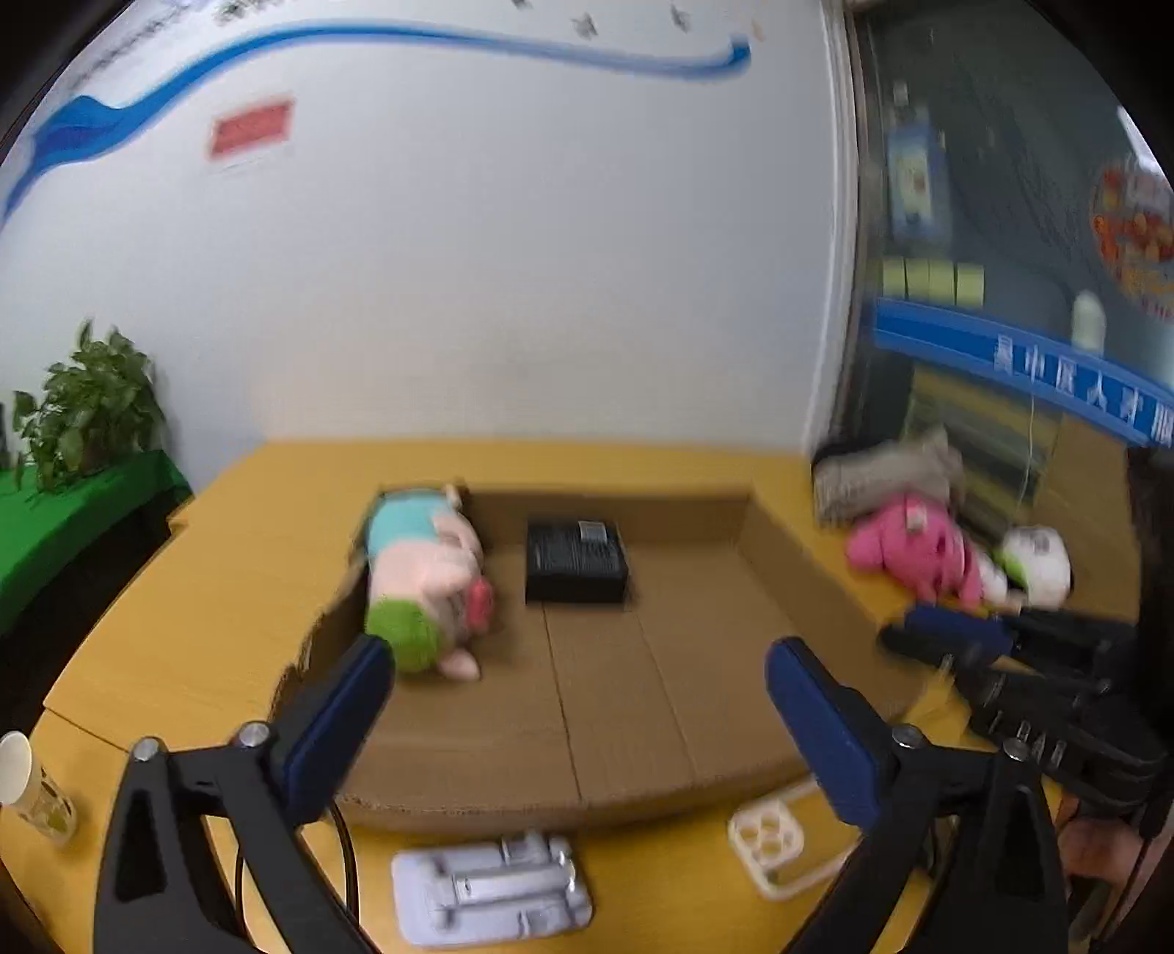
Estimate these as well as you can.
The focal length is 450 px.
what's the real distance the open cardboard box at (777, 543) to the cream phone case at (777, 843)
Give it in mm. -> About 325 mm
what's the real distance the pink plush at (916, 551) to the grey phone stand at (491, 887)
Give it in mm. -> About 591 mm
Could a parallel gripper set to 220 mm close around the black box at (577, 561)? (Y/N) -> Y
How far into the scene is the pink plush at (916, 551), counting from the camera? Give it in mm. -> About 471 mm
